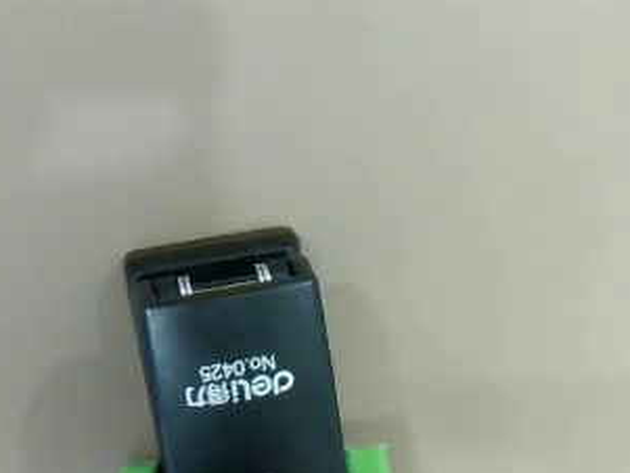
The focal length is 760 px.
(1) Does point 252,465 or point 137,189 sit farther from the camera?
Solution: My answer is point 137,189.
(2) What distance is point 440,162 from the camera at? (Unit: mm)
Solution: I'd say 152 millimeters.
(3) Need to know if point 582,239 is further from the camera than point 227,381.
Solution: yes
(4) the depth at point 291,204? (Unit: mm)
Solution: 146 millimeters, roughly.
(5) How far away from the viewer does point 143,80 sit? (Unit: mm)
Solution: Depth: 133 millimeters.
(6) Estimate the real-world distance between point 582,239 and point 227,381. (Unit: mm)
Solution: My estimate is 97 millimeters.
(7) What is the distance between point 143,80 and point 252,465, measured point to point? (Unit: mm)
Solution: Just about 70 millimeters.
